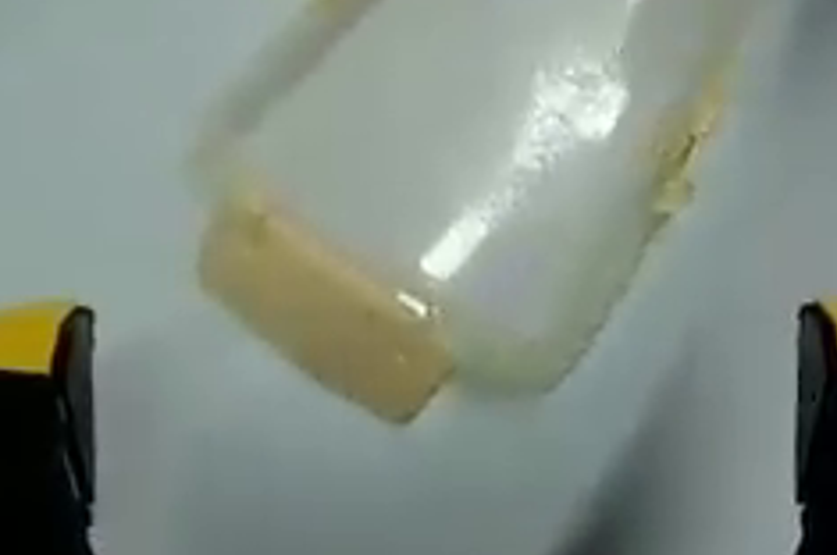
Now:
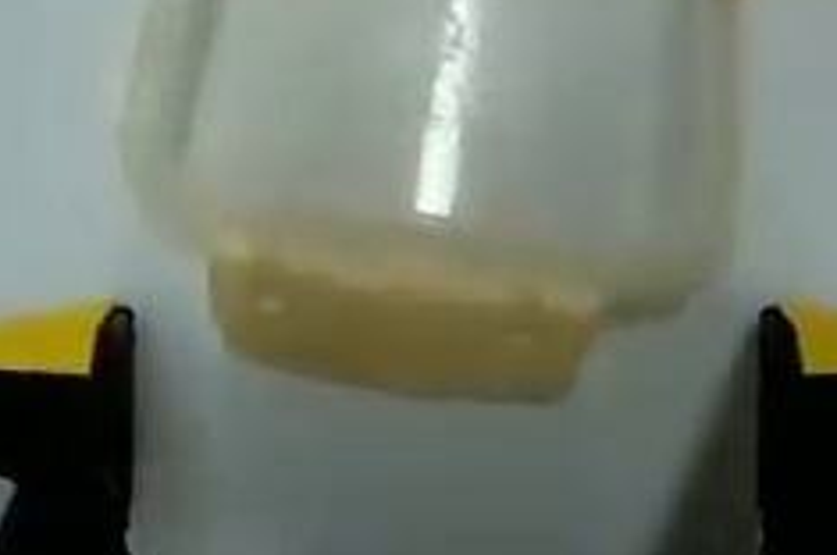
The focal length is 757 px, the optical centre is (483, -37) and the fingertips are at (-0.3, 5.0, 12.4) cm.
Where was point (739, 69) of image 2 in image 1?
[643, 265]
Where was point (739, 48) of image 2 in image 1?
[649, 252]
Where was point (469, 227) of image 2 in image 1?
[417, 273]
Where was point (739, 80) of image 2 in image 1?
[640, 272]
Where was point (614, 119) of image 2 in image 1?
[547, 254]
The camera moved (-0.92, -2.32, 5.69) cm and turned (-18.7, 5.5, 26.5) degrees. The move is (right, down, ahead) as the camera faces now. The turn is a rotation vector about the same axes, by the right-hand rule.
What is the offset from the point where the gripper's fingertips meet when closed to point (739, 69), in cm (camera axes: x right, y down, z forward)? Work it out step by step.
Same point in image 1: (643, 265)
Lens distortion: too large to triangulate
Estimated depth ≈ 14.0 cm
Right of the camera ≈ 5.0 cm
Down from the camera ≈ 2.1 cm
Offset = (right, down, depth) - fingertips = (5.0, 2.1, 14.0) - (-0.3, 5.0, 12.4) = (5.3, -2.9, 1.6) cm
Would the fingertips close on that exact spot? no
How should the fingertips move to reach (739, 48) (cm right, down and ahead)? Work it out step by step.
Same point in image 1: (649, 252)
Lens distortion: too large to triangulate
Estimated depth ≈ 14.2 cm
Right of the camera ≈ 5.0 cm
Down from the camera ≈ 1.7 cm
Offset = (right, down, depth) - fingertips = (5.0, 1.7, 14.2) - (-0.3, 5.0, 12.4) = (5.3, -3.3, 1.8) cm
Would the fingertips close on that exact spot? no
